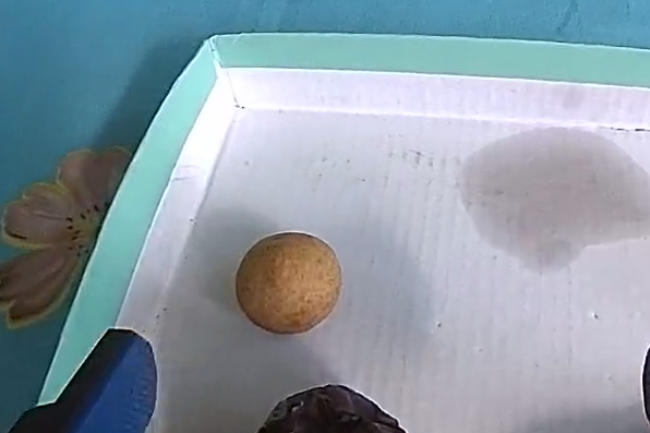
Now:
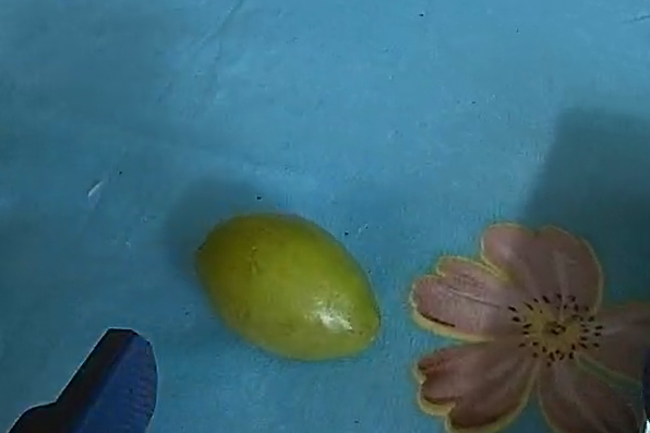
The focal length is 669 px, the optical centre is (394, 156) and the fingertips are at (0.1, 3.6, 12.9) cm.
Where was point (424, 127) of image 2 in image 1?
[41, 82]
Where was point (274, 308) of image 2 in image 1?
out of view
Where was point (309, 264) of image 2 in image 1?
out of view
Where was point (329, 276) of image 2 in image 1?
out of view
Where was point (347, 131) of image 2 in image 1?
out of view
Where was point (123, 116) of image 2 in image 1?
out of view
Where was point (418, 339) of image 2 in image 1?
[0, 253]
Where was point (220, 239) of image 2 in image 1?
out of view
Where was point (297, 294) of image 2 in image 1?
out of view
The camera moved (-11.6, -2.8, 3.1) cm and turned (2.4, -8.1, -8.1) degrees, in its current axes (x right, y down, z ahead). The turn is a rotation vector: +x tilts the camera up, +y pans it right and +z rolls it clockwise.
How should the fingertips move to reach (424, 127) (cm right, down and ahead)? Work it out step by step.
Same point in image 1: (41, 82)
Lens distortion: too large to triangulate
Estimated depth ≈ 23.8 cm
Right of the camera = (x - centre x) · depth / focal length = (424 - 394) · 23.8 / 669 = 1.1 cm
Down from the camera = (y - centre y) · depth / focal length = (127 - 156) · 23.8 / 669 = -1.0 cm
Offset = (right, down, depth) - fingertips = (1.1, -1.0, 23.8) - (0.1, 3.6, 12.9) = (1.0, -4.6, 10.9) cm
Between the fingers? no
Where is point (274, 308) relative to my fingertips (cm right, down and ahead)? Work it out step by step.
Same point in image 1: out of view, so can't triangulate
Estimated depth ≈ 16.5 cm
Right of the camera ≈ -3.1 cm
Down from the camera ≈ 3.9 cm
Offset = (right, down, depth) - fingertips = (-3.1, 3.9, 16.5) - (0.1, 3.6, 12.9) = (-3.2, 0.3, 3.6) cm
Between the fingers? no
